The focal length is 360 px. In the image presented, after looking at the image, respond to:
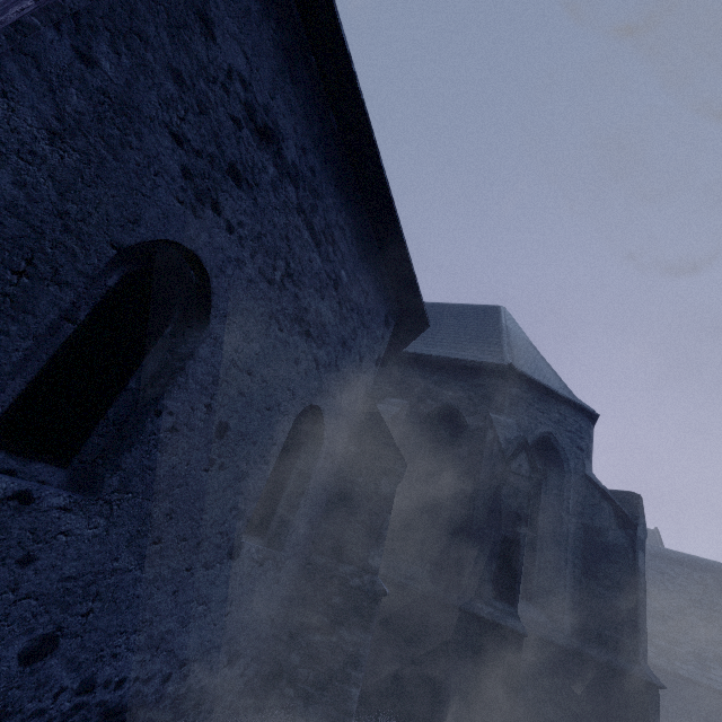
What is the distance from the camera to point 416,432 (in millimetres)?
8992

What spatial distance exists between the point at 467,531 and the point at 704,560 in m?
23.9

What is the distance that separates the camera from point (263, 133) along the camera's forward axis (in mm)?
3850

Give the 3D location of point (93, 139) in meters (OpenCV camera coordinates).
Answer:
(-1.83, -1.51, 2.46)

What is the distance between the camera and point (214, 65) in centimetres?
324

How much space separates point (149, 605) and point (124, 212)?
11.0 feet

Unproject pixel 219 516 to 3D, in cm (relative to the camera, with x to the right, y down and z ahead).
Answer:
(-152, 167, 388)

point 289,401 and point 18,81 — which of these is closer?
point 18,81

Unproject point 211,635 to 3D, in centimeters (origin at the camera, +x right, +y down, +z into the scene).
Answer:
(-164, 302, 396)

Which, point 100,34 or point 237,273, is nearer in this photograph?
point 100,34

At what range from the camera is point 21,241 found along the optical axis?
2.19m

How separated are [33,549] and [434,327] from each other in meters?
11.0

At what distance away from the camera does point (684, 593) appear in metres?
18.5

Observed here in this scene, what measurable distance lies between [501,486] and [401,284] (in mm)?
4244

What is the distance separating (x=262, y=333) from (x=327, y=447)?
2463 mm

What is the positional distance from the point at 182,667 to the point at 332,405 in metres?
3.49

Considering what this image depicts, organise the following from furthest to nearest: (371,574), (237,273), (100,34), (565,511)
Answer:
(565,511) → (371,574) → (237,273) → (100,34)

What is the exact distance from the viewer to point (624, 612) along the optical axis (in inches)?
269

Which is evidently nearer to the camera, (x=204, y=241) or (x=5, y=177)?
(x=5, y=177)

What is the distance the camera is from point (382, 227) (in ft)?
20.4

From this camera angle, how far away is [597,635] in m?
6.90

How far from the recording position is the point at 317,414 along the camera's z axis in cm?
564

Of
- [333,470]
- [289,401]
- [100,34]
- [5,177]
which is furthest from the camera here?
[333,470]
